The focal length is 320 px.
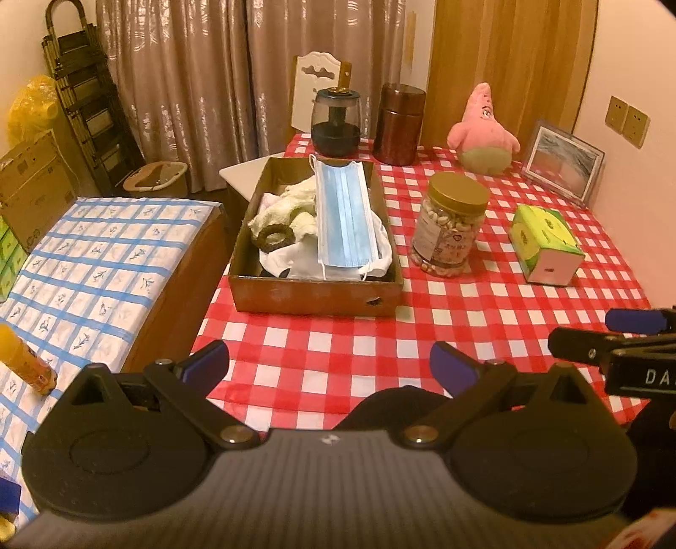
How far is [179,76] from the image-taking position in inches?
56.91

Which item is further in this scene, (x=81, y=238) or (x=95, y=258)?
(x=81, y=238)

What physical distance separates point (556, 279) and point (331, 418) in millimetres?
422

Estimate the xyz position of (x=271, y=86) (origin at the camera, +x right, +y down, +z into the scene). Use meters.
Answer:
(-0.312, -0.974, 1.485)

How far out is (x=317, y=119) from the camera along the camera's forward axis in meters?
0.70

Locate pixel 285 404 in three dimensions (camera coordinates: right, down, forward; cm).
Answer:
(-4.7, 14.6, 31.0)

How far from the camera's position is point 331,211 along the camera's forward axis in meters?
0.45

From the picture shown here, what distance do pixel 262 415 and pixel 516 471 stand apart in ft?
0.99

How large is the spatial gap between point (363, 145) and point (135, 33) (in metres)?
1.72

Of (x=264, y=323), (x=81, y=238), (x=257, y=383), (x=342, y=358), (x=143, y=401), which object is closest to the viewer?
(x=143, y=401)

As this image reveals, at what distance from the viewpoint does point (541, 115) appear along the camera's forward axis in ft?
2.26

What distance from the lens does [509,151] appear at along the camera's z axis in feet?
2.20

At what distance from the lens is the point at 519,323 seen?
1.282 ft

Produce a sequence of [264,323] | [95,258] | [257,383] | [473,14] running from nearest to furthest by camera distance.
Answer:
[257,383]
[264,323]
[473,14]
[95,258]

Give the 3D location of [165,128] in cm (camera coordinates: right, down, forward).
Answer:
(-106.0, -89.6, 170.0)

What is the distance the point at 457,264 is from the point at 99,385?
1.510 ft

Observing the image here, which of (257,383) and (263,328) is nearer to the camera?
(257,383)

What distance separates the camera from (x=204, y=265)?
103.6 centimetres

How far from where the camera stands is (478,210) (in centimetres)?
38.6

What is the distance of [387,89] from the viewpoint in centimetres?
62.8

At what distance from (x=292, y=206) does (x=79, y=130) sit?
71.44 inches

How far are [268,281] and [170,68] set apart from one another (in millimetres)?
1770

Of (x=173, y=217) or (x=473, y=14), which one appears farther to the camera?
(x=173, y=217)
